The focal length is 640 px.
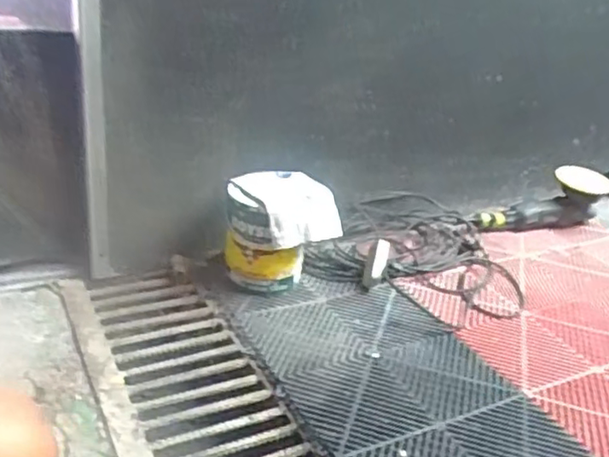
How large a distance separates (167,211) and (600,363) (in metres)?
0.956

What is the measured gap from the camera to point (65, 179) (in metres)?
1.327

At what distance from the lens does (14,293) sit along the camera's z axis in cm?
132.0

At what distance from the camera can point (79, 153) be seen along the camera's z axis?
52.14 inches

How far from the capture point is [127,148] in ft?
4.435

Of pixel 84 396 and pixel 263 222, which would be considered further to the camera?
pixel 263 222

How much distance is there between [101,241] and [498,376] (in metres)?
0.876

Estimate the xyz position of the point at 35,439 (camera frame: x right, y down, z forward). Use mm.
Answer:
(-179, 140, 425)

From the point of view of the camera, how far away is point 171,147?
140.6 centimetres

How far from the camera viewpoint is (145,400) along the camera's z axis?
109.3 cm

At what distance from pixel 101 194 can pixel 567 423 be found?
1.022 metres

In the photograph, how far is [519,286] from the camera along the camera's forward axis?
1.513 meters

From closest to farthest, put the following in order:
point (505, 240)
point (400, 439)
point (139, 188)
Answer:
point (400, 439) < point (139, 188) < point (505, 240)

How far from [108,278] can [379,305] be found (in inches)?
23.69

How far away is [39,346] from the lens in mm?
1196

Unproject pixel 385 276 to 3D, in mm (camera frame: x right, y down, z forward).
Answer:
(178, 106, 1413)

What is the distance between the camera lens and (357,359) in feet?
3.920

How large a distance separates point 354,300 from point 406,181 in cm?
44.1

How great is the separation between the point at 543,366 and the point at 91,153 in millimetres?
1010

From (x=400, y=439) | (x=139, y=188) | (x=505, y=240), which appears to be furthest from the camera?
(x=505, y=240)

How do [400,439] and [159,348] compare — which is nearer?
[400,439]

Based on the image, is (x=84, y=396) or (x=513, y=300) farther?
(x=513, y=300)

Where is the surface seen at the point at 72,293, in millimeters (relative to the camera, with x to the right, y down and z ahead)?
(-489, 138, 1351)
